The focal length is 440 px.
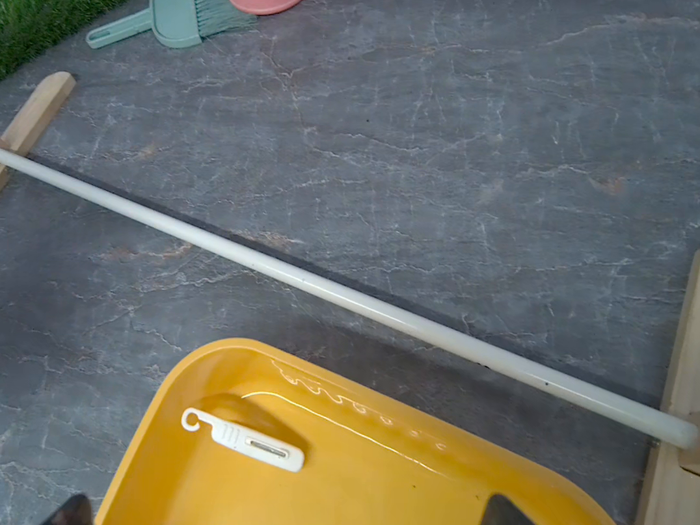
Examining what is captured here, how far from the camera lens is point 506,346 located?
30.0 centimetres

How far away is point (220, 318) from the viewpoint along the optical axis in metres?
0.32

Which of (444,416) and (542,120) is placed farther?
(542,120)

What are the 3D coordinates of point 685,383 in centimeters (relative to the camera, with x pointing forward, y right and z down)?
(27.4, 18.2, 6.3)

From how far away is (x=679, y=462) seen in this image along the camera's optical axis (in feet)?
0.84

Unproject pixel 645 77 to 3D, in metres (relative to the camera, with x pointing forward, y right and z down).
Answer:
(0.371, 0.216, -0.128)

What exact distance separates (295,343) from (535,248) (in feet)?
0.58

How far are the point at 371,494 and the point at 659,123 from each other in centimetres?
31.5

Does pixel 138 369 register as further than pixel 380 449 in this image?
Yes

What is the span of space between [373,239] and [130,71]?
32.5cm

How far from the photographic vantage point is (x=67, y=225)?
372 millimetres

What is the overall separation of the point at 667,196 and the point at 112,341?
0.41m

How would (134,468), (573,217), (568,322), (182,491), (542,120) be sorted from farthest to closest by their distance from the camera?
(542,120) > (573,217) > (568,322) > (182,491) > (134,468)

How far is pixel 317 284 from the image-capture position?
12.04 inches

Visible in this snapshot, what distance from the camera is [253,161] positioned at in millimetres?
379

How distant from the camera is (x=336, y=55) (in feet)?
1.37

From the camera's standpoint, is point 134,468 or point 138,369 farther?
point 138,369

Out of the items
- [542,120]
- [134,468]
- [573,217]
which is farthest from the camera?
[542,120]

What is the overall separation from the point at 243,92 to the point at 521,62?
0.789ft

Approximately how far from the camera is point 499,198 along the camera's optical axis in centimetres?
34.2

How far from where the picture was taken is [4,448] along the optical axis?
0.966 feet

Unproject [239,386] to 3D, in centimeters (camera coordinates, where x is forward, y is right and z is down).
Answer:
(28.9, -7.7, 7.9)

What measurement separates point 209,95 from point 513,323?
32.7cm
